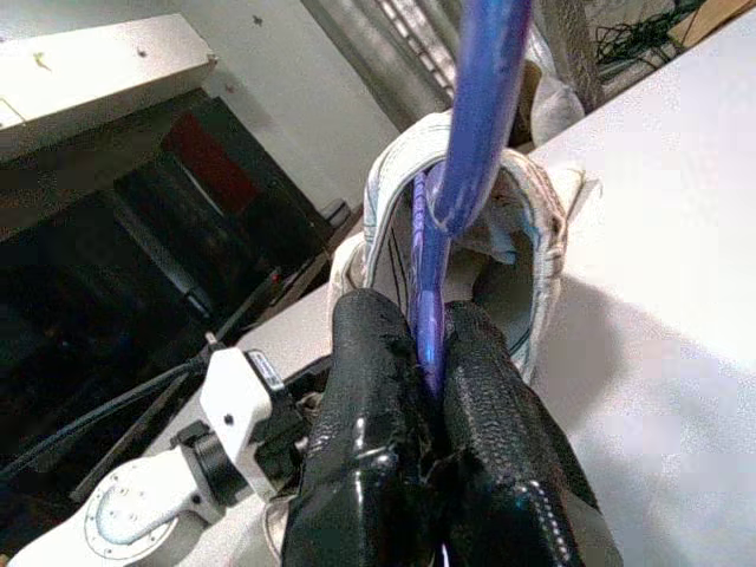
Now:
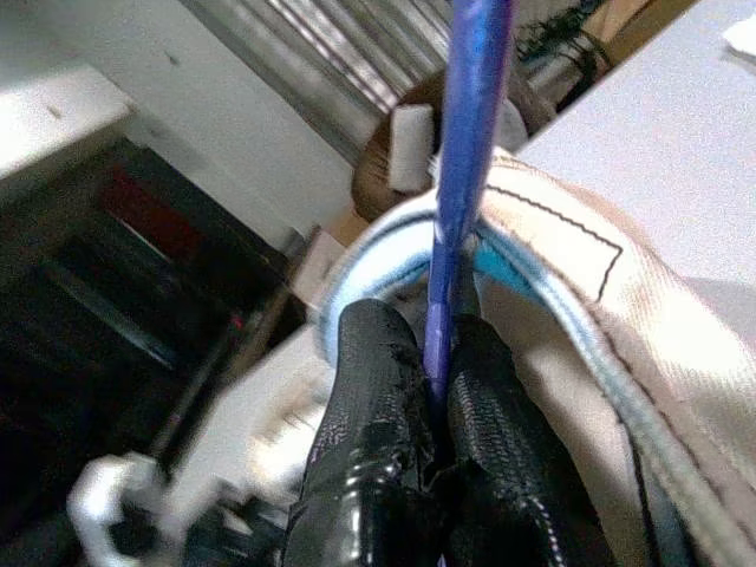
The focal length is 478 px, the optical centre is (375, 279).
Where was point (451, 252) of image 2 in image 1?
on the gripper
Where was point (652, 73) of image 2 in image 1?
[710, 62]
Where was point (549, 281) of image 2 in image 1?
moved
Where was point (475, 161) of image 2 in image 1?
on the gripper
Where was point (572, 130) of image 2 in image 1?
[618, 114]
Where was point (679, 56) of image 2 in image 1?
[742, 45]
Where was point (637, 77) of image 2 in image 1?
[694, 65]
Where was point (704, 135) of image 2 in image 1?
[739, 116]
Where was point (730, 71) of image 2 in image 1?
out of view
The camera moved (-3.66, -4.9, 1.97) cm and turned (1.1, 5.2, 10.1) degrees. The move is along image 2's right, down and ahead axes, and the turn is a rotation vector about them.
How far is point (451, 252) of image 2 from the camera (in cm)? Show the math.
In image 1: it moves with the camera, so can't triangulate
Depth by eye ≈ 7.2 cm
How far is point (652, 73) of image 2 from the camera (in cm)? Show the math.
In image 1: (710, 62)
Lens distortion: small
Without the rotation = (710, 62) rotated by (-1.1, -5.2, -10.1) degrees = (608, 36)
Parallax in x = 608 − 652 = -44 px
Pixels from centre = 608 − 375 = 233 px
Depth = (focal length × move right − pixels from centre × move ahead) ÷ parallax = (478 × (-3.66) − 233 × 1.97) ÷ (-44) = (-1749.48 − 459.01) ÷ (-44) = -2208.49 ÷ (-44) = 50.2 cm
